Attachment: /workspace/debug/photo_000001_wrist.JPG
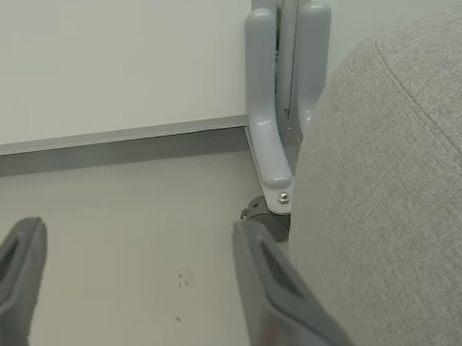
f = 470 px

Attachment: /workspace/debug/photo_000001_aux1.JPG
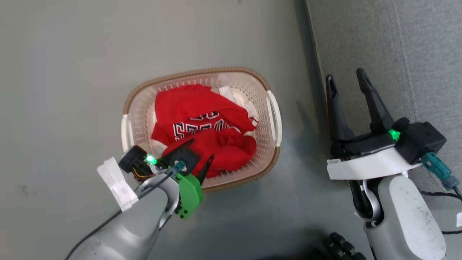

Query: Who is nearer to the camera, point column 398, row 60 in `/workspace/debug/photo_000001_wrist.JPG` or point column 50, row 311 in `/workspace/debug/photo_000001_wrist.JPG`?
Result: point column 398, row 60 in `/workspace/debug/photo_000001_wrist.JPG`
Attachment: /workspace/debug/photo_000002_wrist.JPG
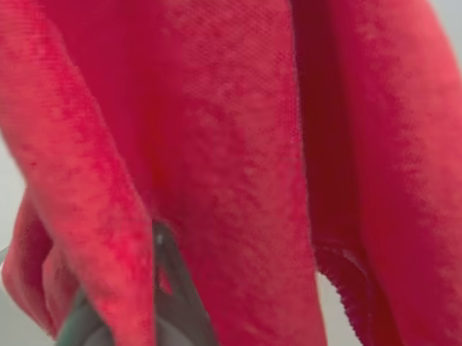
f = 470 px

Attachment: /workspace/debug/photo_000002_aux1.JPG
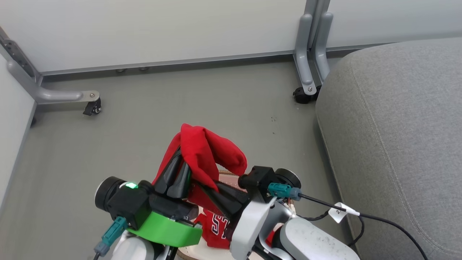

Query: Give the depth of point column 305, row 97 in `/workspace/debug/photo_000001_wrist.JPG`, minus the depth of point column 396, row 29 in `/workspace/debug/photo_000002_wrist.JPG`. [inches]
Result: 24.5 inches
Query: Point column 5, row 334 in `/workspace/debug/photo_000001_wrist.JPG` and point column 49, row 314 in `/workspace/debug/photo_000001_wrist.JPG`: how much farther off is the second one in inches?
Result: 18.8 inches
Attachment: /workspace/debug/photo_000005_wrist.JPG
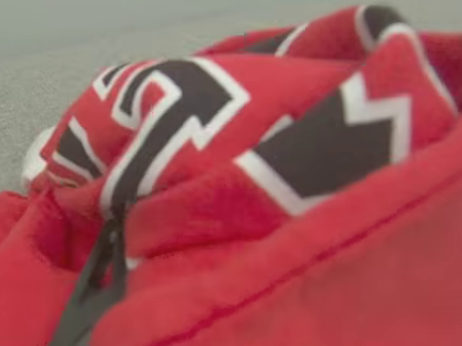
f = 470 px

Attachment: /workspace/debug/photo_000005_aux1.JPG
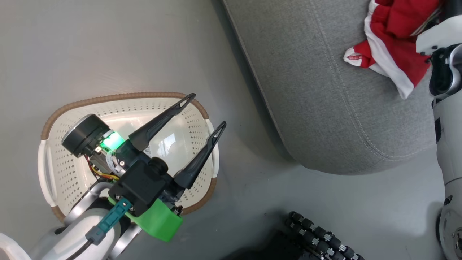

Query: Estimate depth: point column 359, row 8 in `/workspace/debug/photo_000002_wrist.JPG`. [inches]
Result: 3.5 inches
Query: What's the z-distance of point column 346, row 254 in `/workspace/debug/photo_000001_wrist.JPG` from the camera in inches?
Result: 12.3 inches
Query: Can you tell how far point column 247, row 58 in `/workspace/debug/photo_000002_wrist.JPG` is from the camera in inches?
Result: 3.3 inches
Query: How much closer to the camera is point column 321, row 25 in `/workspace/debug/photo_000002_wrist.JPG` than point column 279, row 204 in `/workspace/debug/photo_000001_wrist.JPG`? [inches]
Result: 20.5 inches
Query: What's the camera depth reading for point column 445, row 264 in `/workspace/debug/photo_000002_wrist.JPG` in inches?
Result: 4.1 inches
